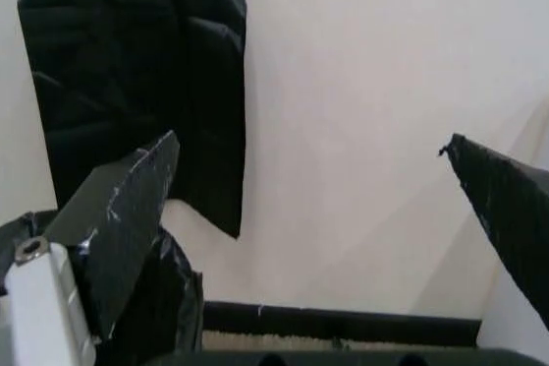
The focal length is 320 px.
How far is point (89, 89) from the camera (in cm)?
42.6
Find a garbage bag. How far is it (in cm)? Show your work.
Location: (134, 8)
Edge pixels: (31, 66), (243, 67)
Span in the image = sqrt((243 - 31)^2 + (67 - 66)^2) = 212 px
Real span ≈ 26.7 cm
Depth = focal length * real span / span in the image = 320 * 26.7 / 212 = 40.3 cm
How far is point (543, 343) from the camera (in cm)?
48.0
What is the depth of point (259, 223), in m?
0.541
